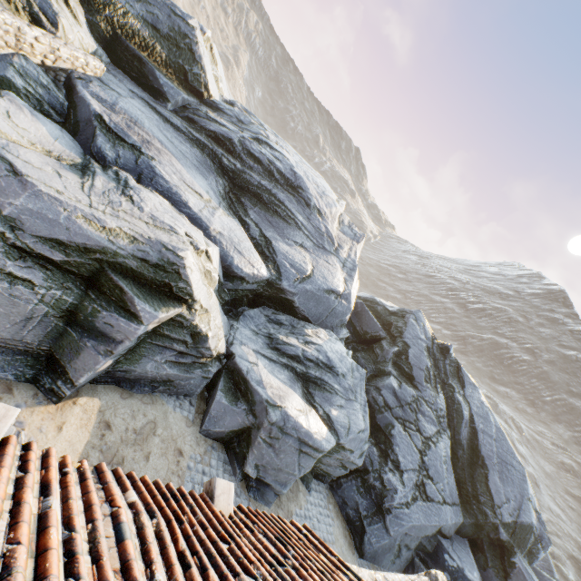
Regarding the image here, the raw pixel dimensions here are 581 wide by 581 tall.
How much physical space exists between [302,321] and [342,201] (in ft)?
33.6

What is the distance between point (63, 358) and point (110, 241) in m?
2.58

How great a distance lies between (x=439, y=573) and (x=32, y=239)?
12.5 m

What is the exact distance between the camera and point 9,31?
7875mm

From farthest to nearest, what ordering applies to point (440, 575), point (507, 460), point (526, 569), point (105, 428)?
point (507, 460) > point (526, 569) > point (440, 575) > point (105, 428)

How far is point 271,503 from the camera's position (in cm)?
885

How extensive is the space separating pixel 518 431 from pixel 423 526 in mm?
52401

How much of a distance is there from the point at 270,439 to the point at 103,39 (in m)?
17.5

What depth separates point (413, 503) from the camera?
37.6 ft

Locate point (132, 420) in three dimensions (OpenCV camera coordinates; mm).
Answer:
(-3843, 3160, 7047)

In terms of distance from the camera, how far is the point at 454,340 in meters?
72.9

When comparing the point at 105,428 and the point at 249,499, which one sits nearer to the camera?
the point at 105,428

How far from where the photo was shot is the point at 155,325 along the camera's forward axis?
21.5 feet

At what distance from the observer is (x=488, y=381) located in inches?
2574

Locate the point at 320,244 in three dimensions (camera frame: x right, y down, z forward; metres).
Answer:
(1.56, -2.42, 15.31)

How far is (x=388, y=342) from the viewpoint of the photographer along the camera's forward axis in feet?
56.1

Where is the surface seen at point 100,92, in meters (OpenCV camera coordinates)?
(-6.69, -6.98, 10.22)

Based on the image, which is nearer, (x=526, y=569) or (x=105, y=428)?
(x=105, y=428)

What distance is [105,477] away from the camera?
10.2 feet

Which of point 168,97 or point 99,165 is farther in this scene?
point 168,97

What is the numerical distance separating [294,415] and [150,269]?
597 centimetres

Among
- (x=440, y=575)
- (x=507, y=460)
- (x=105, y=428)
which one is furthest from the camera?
(x=507, y=460)

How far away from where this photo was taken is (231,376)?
925 cm
